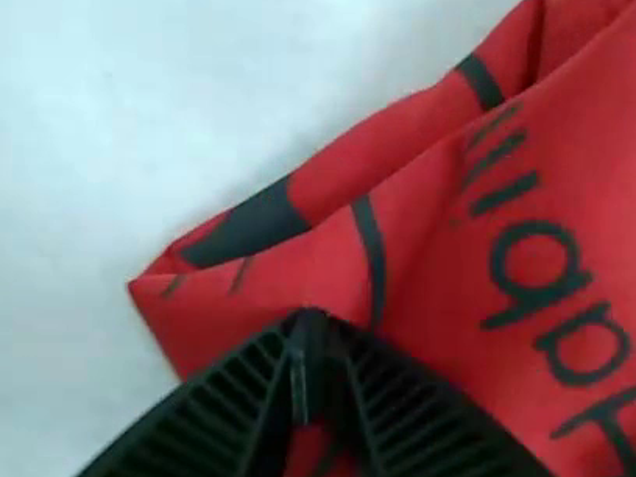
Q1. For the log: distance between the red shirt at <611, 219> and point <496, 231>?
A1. 1.9 centimeters

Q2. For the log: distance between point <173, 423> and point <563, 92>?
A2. 7.9 centimeters

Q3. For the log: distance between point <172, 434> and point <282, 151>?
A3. 6.5 centimeters

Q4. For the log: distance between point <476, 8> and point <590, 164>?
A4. 4.0 centimeters

